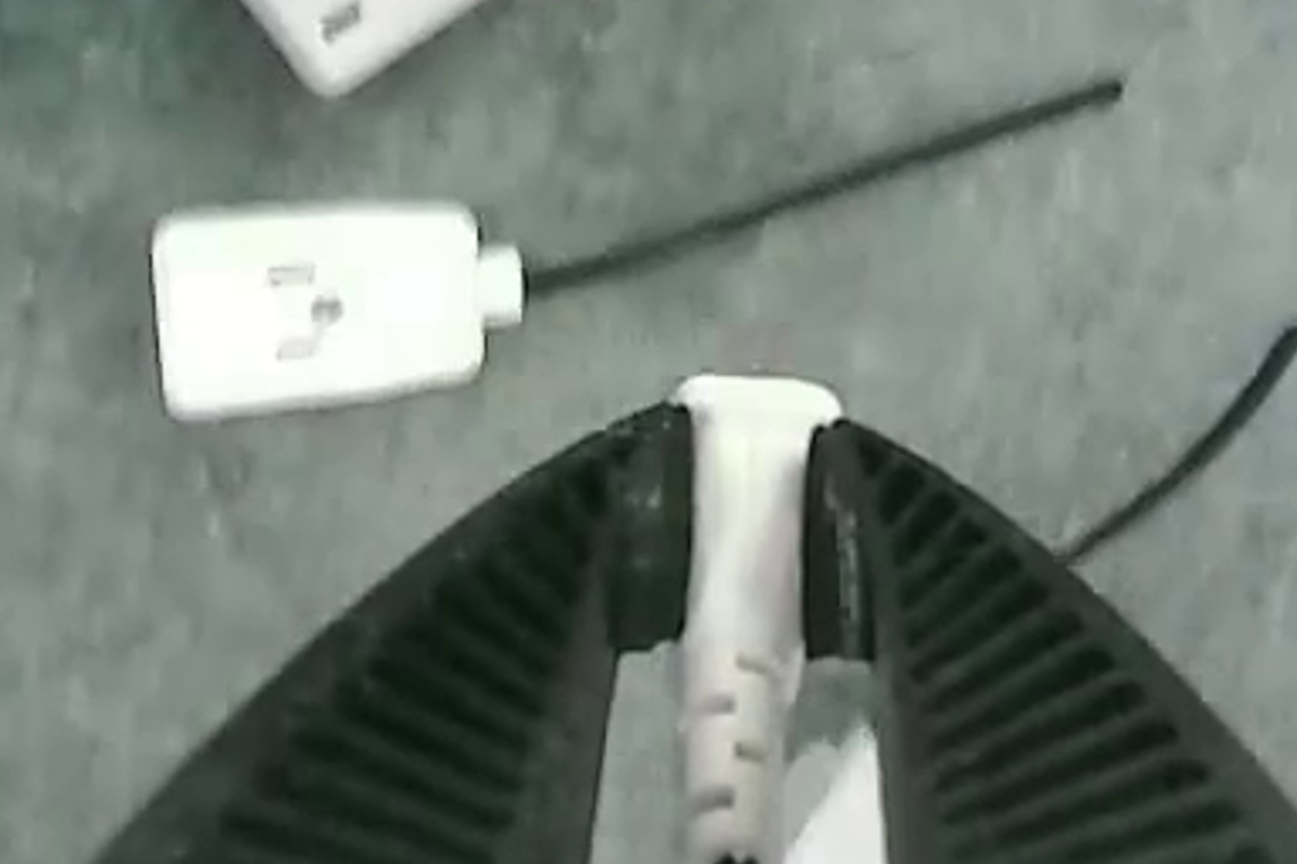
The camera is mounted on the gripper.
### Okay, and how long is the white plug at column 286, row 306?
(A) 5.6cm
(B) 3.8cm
A

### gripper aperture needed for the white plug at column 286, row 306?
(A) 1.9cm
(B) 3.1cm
B

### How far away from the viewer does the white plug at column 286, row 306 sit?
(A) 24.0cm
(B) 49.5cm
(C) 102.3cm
A

